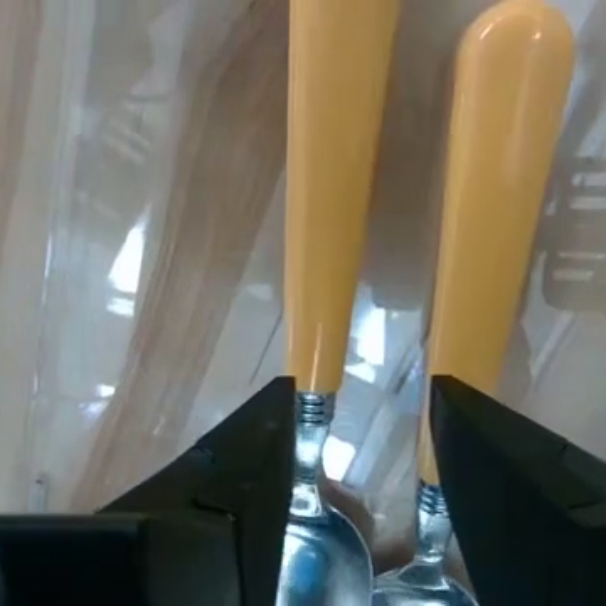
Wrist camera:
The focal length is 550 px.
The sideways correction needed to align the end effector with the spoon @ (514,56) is 22 millimetres right.
